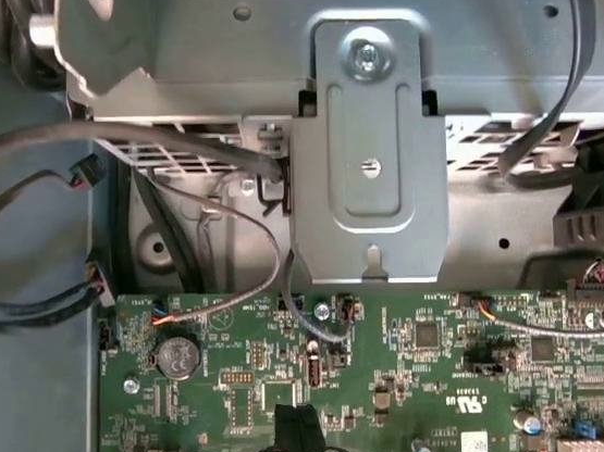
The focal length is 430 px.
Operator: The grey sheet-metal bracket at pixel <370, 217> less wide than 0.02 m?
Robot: no
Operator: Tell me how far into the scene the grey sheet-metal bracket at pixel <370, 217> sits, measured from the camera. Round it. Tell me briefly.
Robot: Depth: 0.13 m.
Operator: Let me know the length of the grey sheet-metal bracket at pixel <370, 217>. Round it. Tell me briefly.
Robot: I make the grey sheet-metal bracket at pixel <370, 217> about 0.08 m.
